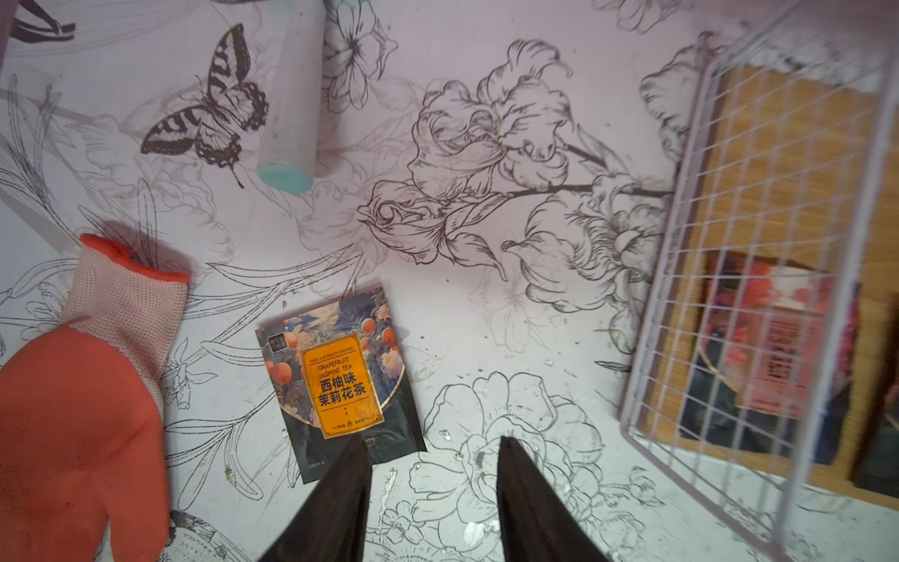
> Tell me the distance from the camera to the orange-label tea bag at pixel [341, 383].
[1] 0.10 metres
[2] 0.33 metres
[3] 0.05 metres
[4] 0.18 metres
4
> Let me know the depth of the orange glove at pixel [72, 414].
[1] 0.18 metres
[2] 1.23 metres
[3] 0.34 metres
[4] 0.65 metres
1
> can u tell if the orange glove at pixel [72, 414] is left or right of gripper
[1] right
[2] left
2
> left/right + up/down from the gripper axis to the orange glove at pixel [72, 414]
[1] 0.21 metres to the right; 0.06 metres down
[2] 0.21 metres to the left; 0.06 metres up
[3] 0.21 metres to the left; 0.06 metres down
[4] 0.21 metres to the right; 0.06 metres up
3
